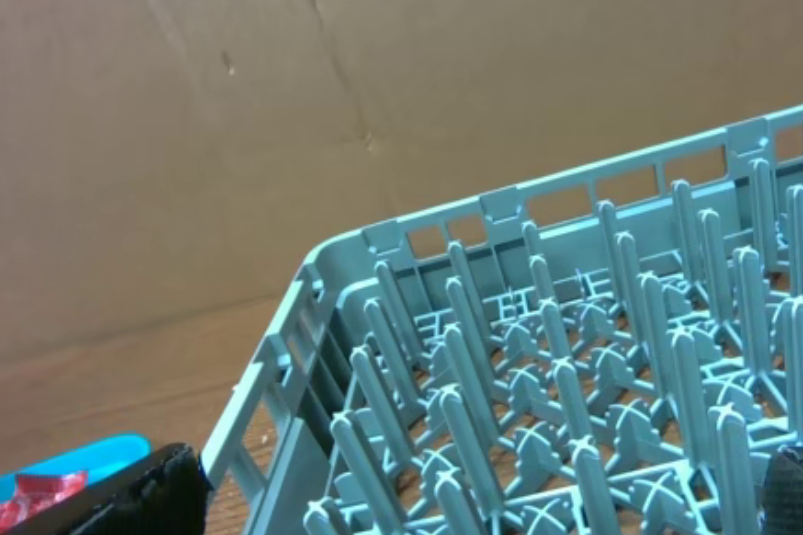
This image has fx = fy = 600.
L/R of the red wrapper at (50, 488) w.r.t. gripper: left
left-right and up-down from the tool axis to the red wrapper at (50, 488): left by 29.4 centimeters, down by 23.5 centimeters
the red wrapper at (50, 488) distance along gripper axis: 22.4 centimeters
